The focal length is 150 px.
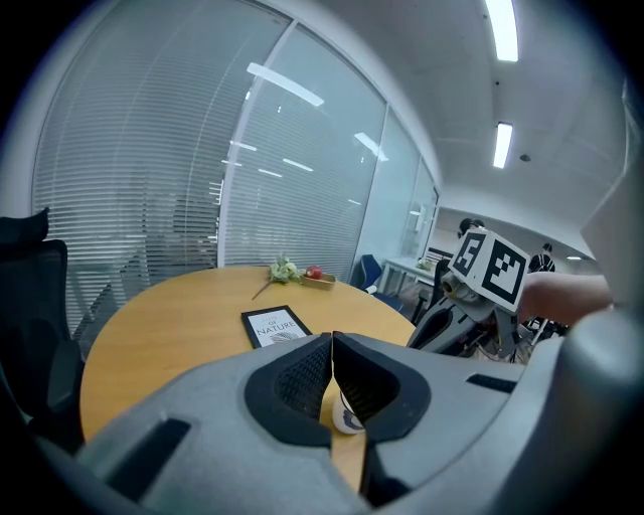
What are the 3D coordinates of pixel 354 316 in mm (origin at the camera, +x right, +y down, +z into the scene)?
(107, 214, 530)

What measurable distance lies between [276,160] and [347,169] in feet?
1.779

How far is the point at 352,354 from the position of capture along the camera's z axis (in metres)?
0.077

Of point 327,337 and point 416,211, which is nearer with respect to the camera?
point 327,337

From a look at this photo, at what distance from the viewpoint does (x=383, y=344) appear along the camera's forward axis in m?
0.083

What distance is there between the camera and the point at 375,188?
50.61 inches

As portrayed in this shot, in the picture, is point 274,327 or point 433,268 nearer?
point 274,327

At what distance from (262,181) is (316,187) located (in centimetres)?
34.4

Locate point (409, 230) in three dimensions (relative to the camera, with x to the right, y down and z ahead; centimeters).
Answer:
(128.3, -41.8, 214.7)

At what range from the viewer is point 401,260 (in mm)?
2007

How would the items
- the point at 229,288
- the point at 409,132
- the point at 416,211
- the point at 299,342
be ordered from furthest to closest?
the point at 416,211 → the point at 409,132 → the point at 229,288 → the point at 299,342

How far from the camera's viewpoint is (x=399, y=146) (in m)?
1.368

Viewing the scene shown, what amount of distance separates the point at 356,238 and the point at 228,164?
1.079 meters

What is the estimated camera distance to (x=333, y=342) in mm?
97

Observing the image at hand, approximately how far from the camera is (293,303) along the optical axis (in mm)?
530

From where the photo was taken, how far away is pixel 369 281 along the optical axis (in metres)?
1.477

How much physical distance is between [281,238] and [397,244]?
5.538 ft

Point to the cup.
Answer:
[348, 414]
